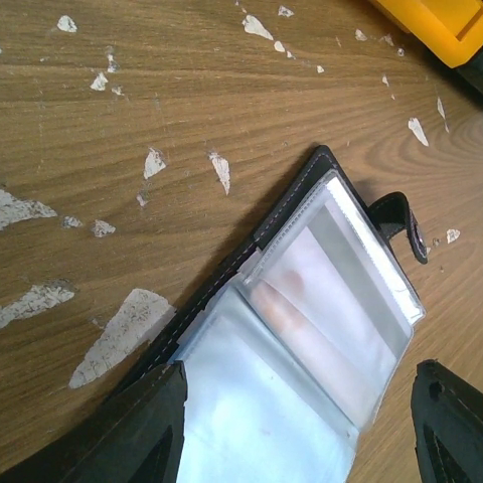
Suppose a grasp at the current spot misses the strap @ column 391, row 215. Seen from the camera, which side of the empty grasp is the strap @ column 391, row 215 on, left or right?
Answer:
Right
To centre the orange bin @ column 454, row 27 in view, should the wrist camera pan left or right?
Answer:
Right
